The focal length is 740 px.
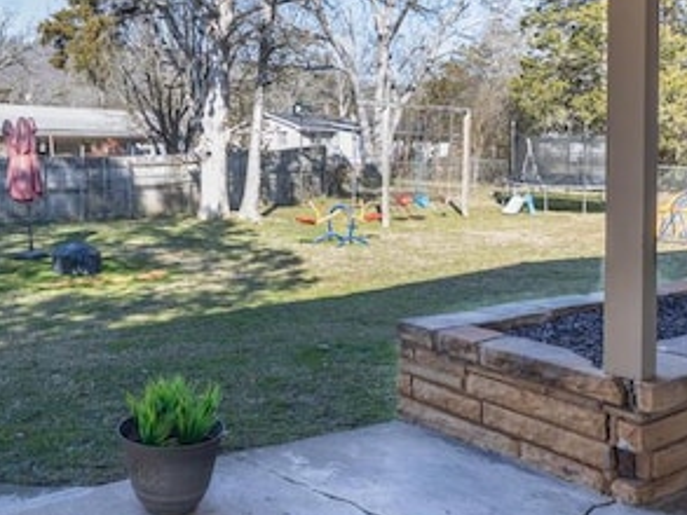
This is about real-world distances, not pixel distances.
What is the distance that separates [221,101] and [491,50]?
10.3m

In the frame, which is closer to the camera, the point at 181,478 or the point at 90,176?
the point at 181,478

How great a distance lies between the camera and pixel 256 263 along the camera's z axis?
28.6 feet

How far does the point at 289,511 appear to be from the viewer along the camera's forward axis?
2.54 m

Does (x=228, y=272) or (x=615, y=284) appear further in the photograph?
(x=228, y=272)

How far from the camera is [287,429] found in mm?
3378

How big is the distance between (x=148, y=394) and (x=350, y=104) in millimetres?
19687

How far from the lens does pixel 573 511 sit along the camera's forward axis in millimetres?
2702

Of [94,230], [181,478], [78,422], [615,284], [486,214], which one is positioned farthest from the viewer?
[486,214]

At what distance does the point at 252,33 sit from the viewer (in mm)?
12933

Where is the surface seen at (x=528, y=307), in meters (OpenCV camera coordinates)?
(0.85, 0.22, 3.77)

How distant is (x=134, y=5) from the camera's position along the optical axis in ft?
43.4

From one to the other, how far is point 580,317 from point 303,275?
175 inches

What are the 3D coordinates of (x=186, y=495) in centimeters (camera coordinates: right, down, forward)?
(-50, 73, 234)

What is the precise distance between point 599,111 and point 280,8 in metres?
7.66

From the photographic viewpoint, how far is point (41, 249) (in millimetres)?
9170

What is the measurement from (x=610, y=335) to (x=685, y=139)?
14971 millimetres

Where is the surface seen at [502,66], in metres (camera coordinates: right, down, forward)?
(4.33, -5.36, 21.09)

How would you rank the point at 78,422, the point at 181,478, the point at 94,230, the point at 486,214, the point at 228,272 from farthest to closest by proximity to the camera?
the point at 486,214 → the point at 94,230 → the point at 228,272 → the point at 78,422 → the point at 181,478

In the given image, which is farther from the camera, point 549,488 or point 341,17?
point 341,17

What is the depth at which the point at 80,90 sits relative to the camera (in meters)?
26.3

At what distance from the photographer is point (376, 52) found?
1681cm

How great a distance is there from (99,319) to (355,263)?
12.4ft
